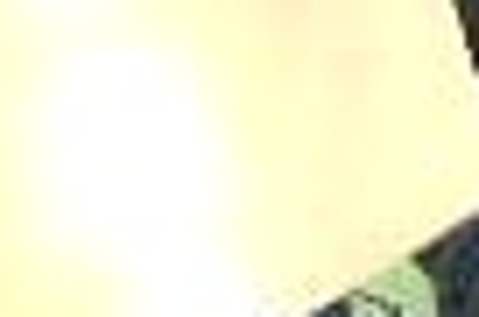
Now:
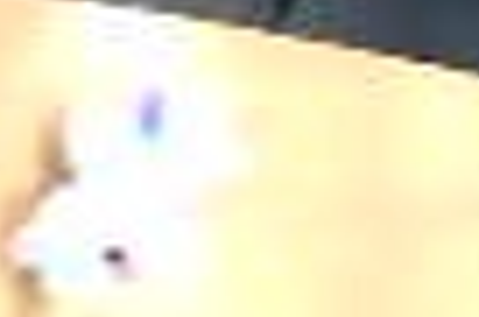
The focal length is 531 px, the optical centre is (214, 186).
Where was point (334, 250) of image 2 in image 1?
out of view
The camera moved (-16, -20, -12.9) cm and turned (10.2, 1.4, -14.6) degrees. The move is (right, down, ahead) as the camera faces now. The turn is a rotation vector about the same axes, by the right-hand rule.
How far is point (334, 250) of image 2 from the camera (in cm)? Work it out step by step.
Same point in image 1: out of view, so can't triangulate
Depth ≈ 42.9 cm
